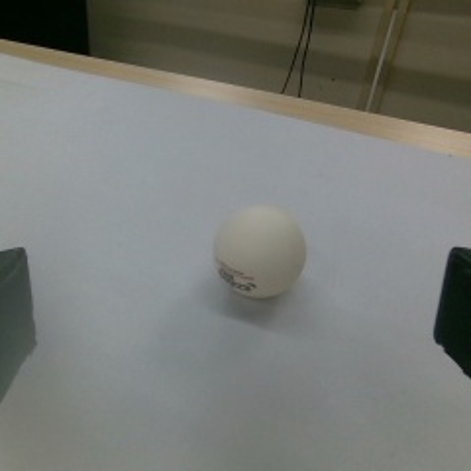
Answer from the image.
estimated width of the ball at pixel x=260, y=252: 3.8 cm.
